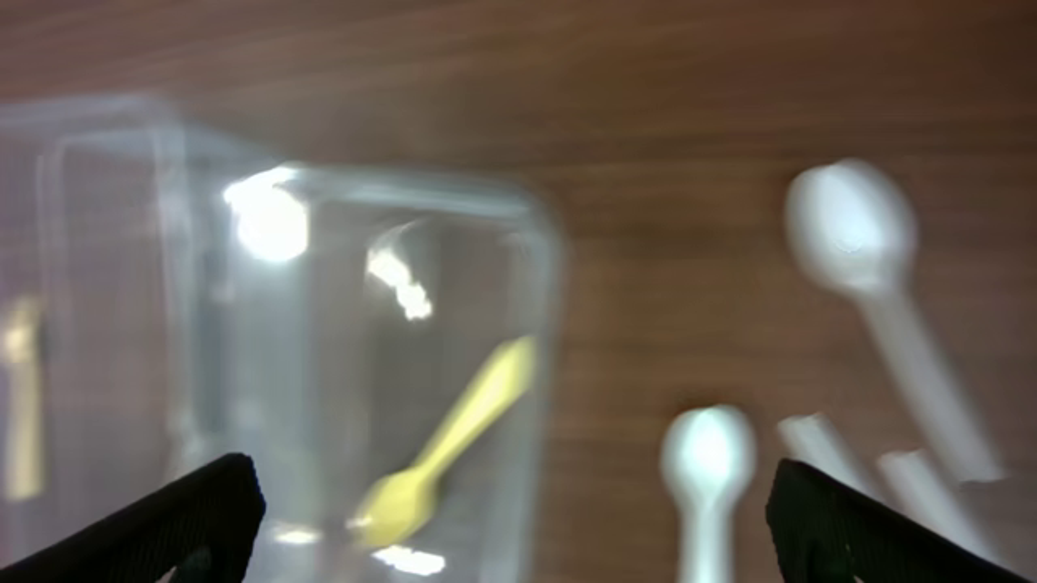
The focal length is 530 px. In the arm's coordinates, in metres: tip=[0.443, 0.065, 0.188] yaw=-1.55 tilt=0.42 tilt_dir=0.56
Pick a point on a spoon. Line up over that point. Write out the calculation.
Spoon: at (707, 447)
Spot straight below the gripper: (596, 328)
Error right in the picture ≈ 0.059 m
Error up in the picture ≈ -0.057 m
Picture right, in the arm's axes = (cos(yaw), sin(yaw)) = (cos(-1.55), sin(-1.55)) = (0.021, -1.000)
Picture up, in the arm's axes = (-sin(yaw), cos(yaw)) = (1.000, 0.021)
Move = error right × picture right + error up × picture up = 0.059 × (0.021, -1.000) + (-0.057) × (1.000, 0.021) = (-0.056, -0.060) m
New position = tip + move = (0.443, 0.065) + (-0.056, -0.060) = (0.387, 0.005) m
Distance to move = √((-0.056)² + (-0.060)²) = 0.082 m
Lined up already (within 0.02 m)? 0.082 ≥ 0.02, so no
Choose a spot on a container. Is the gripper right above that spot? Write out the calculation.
Container: at (282, 300)
Spot straight below the gripper: (596, 328)
Error right in the picture ≈ -0.199 m
Error up in the picture ≈ 0.009 m
Picture right, in the arm's axes = (cos(yaw), sin(yaw)) = (cos(-1.55), sin(-1.55)) = (0.021, -1.000)
Picture up, in the arm's axes = (-sin(yaw), cos(yaw)) = (1.000, 0.021)
Move = error right × picture right + error up × picture up = -0.199 × (0.021, -1.000) + 0.009 × (1.000, 0.021) = (0.005, 0.199) m
New position = tip + move = (0.443, 0.065) + (0.005, 0.199) = (0.448, 0.264) m
Distance to move = √(0.005² + 0.199²) = 0.199 m
Lined up (within 0.02 m)? 0.199 ≥ 0.02, so no
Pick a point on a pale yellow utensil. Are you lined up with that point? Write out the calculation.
Pale yellow utensil: at (394, 512)
Spot straight below the gripper: (596, 328)
Error right in the picture ≈ -0.123 m
Error up in the picture ≈ -0.122 m
Picture right, in the arm's axes = (cos(yaw), sin(yaw)) = (cos(-1.55), sin(-1.55)) = (0.021, -1.000)
Picture up, in the arm's axes = (-sin(yaw), cos(yaw)) = (1.000, 0.021)
Move = error right × picture right + error up × picture up = -0.123 × (0.021, -1.000) + (-0.122) × (1.000, 0.021) = (-0.125, 0.120) m
New position = tip + move = (0.443, 0.065) + (-0.125, 0.120) = (0.318, 0.185) m
Distance to move = √((-0.125)² + 0.120²) = 0.173 m
Lined up (within 0.02 m)? 0.173 ≥ 0.02, so no
